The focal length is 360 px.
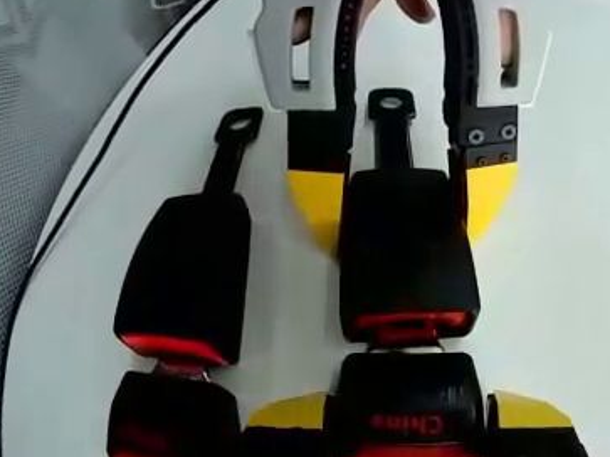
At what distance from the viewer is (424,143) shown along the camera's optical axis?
194 mm

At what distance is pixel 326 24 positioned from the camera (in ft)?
0.30

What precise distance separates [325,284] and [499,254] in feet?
0.28

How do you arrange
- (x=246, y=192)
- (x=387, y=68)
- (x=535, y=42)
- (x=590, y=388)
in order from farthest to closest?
1. (x=387, y=68)
2. (x=246, y=192)
3. (x=590, y=388)
4. (x=535, y=42)

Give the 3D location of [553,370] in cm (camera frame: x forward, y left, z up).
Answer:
(11.5, -10.3, -6.2)

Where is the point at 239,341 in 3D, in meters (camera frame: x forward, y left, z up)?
(0.133, 0.027, -0.043)

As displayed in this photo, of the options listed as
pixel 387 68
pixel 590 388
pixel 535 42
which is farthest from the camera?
pixel 387 68

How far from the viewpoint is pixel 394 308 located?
0.382 ft

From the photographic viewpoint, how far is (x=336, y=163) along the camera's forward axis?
12.6 cm

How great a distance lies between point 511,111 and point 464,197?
0.04m

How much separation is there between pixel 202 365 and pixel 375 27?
294 mm

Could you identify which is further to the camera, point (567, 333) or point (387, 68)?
point (387, 68)

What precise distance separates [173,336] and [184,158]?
13.1 cm

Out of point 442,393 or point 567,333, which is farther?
point 567,333

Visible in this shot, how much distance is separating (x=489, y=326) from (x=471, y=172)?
0.219ft

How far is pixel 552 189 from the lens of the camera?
0.17 meters

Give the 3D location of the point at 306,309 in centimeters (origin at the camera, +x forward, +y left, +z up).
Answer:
(15.0, 0.0, -3.5)

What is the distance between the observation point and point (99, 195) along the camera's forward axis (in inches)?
8.39

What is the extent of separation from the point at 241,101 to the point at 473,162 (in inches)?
6.80

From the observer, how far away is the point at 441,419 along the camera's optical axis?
0.314 feet

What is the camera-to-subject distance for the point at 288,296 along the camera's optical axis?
15.5cm

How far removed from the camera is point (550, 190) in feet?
0.54

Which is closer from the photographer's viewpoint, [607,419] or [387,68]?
[607,419]
